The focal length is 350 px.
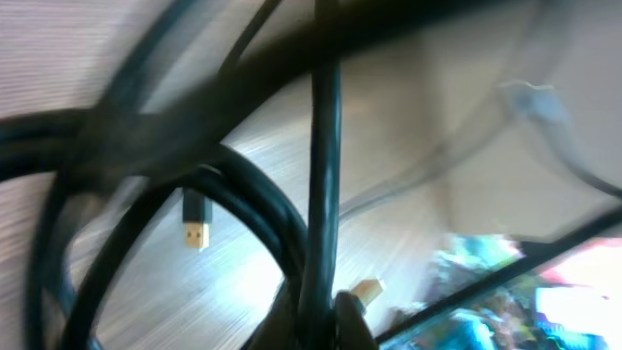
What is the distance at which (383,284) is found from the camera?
515 millimetres

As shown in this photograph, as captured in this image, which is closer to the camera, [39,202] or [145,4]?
[39,202]

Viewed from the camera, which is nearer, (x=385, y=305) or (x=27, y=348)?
(x=27, y=348)

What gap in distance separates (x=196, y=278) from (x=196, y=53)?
0.519 feet

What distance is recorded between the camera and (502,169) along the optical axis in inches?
29.79

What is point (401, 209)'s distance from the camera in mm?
572

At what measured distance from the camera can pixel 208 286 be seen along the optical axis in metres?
0.256

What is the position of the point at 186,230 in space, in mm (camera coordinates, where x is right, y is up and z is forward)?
(-82, -37, 234)

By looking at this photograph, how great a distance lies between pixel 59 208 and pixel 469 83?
0.758m

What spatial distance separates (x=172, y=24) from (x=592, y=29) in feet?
2.321

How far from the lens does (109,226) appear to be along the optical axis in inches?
7.90

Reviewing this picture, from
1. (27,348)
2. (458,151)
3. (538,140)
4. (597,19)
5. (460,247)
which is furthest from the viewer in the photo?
(460,247)

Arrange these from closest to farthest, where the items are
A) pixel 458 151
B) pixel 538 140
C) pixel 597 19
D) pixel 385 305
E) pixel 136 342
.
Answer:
pixel 136 342, pixel 385 305, pixel 597 19, pixel 538 140, pixel 458 151

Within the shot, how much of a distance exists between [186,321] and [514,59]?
734 mm

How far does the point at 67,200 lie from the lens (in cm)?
18.5

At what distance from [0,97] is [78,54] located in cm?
4.2

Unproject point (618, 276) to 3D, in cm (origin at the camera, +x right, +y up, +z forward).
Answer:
(147.5, -48.8, 163.5)

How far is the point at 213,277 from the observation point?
0.260m

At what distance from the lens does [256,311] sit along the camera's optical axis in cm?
29.6

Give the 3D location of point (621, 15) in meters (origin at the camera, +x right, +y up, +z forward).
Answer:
(0.520, 0.266, 0.582)

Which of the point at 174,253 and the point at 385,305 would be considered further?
the point at 385,305

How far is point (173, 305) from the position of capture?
0.233m

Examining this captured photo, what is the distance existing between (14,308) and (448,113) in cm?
78.9
